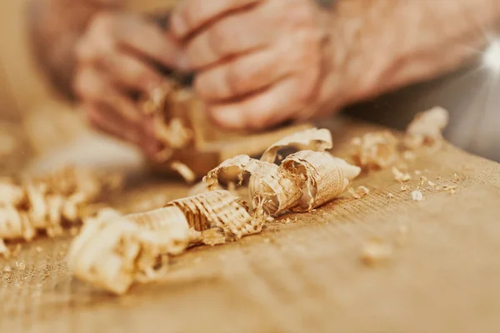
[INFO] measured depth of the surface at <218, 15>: 482 millimeters
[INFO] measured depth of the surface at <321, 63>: 484 millimeters
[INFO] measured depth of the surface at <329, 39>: 486 millimeters
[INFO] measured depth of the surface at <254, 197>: 372 millimeters
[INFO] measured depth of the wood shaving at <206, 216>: 354 millimeters
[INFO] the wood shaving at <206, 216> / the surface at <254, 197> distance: 31 millimeters
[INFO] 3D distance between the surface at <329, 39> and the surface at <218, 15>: 74 millimeters
